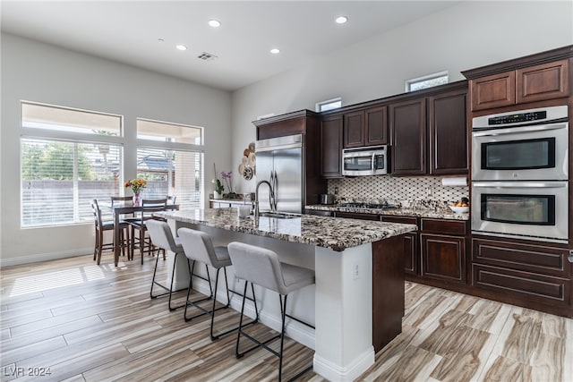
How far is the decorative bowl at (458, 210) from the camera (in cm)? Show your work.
Edge pixels: (449, 206), (468, 207)
Real span ≈ 23.1 cm
Span in pixels = sqrt((468 - 449)^2 + (207 - 206)^2) = 19 px
Focal length ≈ 300 px
Distance from the camera = focal length * real span / span in pixels = 300 * 23.1 / 19 = 364.7 cm
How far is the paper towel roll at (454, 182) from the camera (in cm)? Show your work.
Edge pixels: (441, 181), (467, 181)
Real span ≈ 32.4 cm
Span in pixels = 467 - 441 = 26 px
Distance from the camera = focal length * real span / span in pixels = 300 * 32.4 / 26 = 373.8 cm
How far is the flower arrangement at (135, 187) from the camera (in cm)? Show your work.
Edge pixels: (124, 184), (146, 184)
Real span ≈ 37.8 cm
Span in pixels = 146 - 124 = 22 px
Distance from the camera = focal length * real span / span in pixels = 300 * 37.8 / 22 = 515.5 cm
